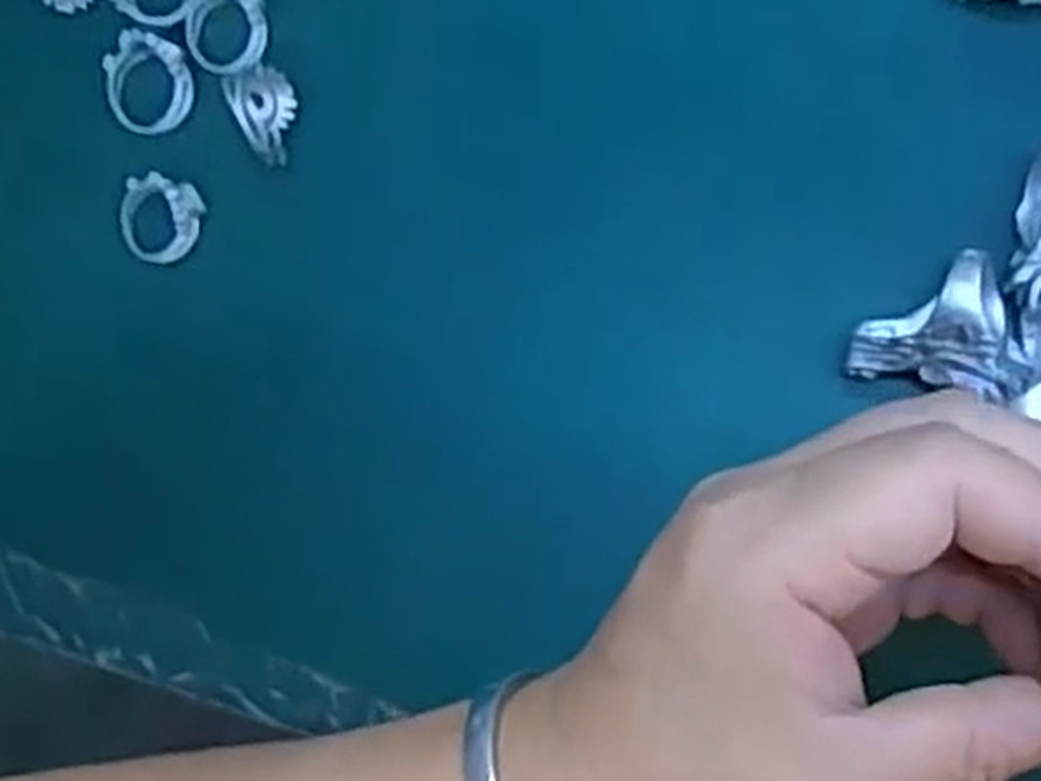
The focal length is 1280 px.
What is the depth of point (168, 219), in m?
0.32
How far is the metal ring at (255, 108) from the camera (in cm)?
31.7
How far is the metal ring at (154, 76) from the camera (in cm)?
32.1
